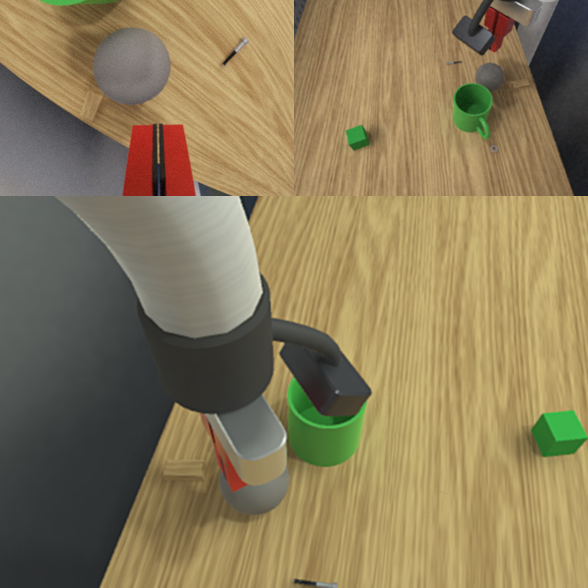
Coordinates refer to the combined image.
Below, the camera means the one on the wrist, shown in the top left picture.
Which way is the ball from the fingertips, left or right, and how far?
Left 1.7 centimetres.
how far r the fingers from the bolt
12.9 centimetres.
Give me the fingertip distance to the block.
11.6 centimetres.
